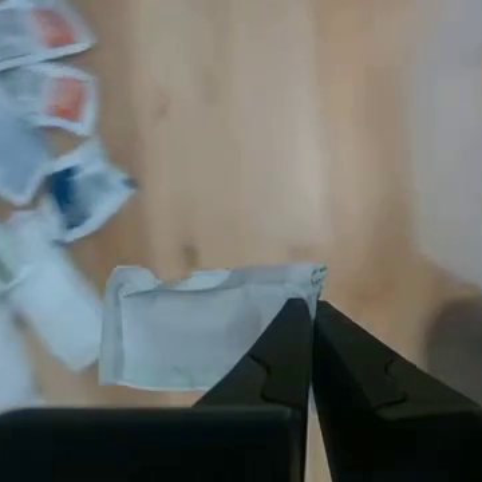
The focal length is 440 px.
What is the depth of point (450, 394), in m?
0.062
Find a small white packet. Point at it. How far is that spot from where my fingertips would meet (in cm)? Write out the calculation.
Where the fingertips would meet: at (308, 316), depth ≈ 10.9 cm
Small white packet: at (50, 87), depth ≈ 21.6 cm
Forward = object depth − fingertip depth = 21.6 − 10.9 = 10.7 cm
Right of the fingertips ≈ -11.9 cm
Down from the fingertips ≈ -9.6 cm
Straight-line distance = √(forward² + right² + down²) = √(10.7² + (-11.9)² + (-9.6)²) = 18.7 cm
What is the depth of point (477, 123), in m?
0.228
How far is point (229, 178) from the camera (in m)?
0.224
